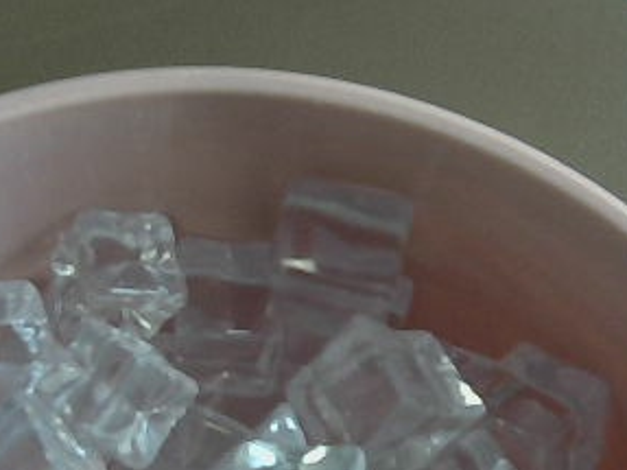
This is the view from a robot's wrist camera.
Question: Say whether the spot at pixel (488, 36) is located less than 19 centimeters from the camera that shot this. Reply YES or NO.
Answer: NO

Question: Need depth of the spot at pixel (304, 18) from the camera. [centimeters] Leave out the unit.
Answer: 24.4

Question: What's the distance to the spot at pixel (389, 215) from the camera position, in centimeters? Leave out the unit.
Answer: 16.9

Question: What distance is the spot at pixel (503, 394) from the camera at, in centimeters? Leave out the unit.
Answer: 18.7

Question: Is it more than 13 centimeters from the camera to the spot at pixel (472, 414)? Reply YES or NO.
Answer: YES

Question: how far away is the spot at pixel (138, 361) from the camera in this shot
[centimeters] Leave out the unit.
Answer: 18.0

